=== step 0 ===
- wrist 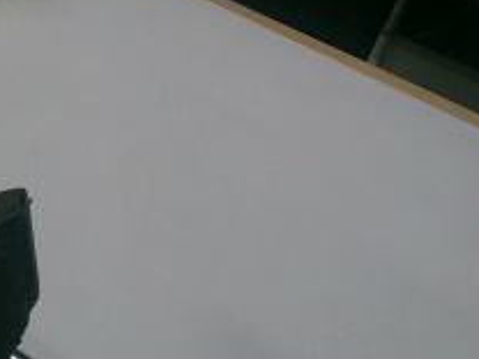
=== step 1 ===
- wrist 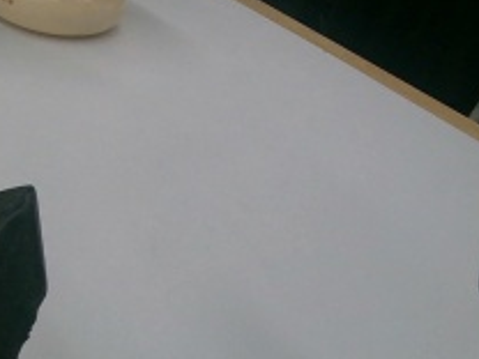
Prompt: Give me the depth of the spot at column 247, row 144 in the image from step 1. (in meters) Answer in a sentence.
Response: The z-distance from the camera to the spot at column 247, row 144 in the image from step 1 is 0.304 metres.

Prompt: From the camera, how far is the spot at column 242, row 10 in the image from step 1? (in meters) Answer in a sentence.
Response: The distance between the camera and the spot at column 242, row 10 in the image from step 1 comes out to 0.506 metres.

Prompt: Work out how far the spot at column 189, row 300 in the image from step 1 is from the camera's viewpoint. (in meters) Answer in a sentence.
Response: Along the camera's viewing axis, the spot at column 189, row 300 in the image from step 1 is 0.198 metres out.

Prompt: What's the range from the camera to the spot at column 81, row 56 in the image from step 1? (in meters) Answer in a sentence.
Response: The spot at column 81, row 56 in the image from step 1 appears at a camera distance of 0.327 metres.

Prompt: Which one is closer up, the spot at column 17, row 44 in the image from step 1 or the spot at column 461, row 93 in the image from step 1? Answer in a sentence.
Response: Weighing the spot at column 17, row 44 in the image from step 1 against the spot at column 461, row 93 in the image from step 1 for camera distance, the nearer is the spot at column 17, row 44 in the image from step 1.

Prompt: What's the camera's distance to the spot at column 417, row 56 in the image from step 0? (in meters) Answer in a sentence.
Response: The distance between the lens and the spot at column 417, row 56 in the image from step 0 is 1.694 metres.

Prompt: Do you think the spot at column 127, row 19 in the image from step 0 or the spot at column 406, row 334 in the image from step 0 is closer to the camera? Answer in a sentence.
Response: Measured from the camera, the closer of the spot at column 127, row 19 in the image from step 0 and the spot at column 406, row 334 in the image from step 0 is the spot at column 406, row 334 in the image from step 0.

